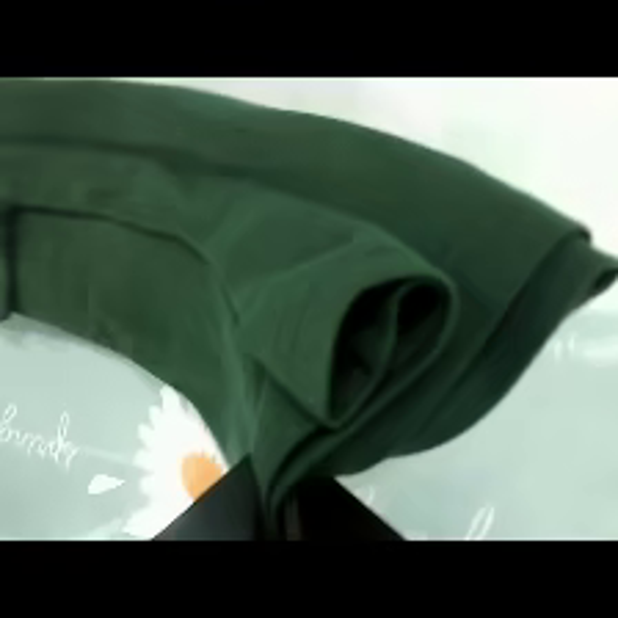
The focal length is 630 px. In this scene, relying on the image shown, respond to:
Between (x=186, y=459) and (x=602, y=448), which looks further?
(x=186, y=459)

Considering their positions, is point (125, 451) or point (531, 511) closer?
point (531, 511)

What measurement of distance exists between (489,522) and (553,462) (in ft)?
0.161

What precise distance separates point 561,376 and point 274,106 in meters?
0.201

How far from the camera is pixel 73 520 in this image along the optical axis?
20.41 inches

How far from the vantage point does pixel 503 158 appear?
0.289 meters

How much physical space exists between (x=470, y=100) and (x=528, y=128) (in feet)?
0.097

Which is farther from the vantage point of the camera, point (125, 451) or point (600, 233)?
point (125, 451)

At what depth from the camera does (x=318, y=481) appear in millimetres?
168

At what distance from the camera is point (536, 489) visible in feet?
1.038

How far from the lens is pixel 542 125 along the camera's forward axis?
0.913ft

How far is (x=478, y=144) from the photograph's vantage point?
0.293m

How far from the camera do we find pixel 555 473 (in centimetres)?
31.0

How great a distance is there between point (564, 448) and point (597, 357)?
4.8 centimetres

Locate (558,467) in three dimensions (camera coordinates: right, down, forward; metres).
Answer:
(0.141, 0.061, 0.309)

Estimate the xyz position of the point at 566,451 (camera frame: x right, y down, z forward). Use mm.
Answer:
(143, 52, 305)

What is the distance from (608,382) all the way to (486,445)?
0.218 ft

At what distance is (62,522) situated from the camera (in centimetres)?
52.6

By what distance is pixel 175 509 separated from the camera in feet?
1.502

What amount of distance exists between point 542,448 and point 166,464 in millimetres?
253

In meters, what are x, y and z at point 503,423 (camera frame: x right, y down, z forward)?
(0.119, 0.040, 0.319)
